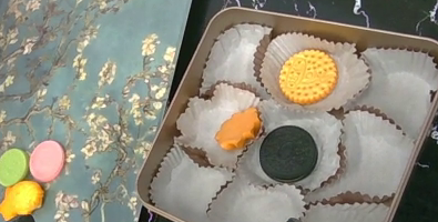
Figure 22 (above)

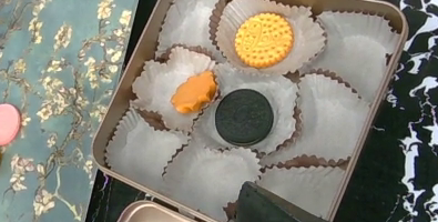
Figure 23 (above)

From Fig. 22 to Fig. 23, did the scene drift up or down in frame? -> up
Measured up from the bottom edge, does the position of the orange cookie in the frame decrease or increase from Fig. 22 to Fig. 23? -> increase
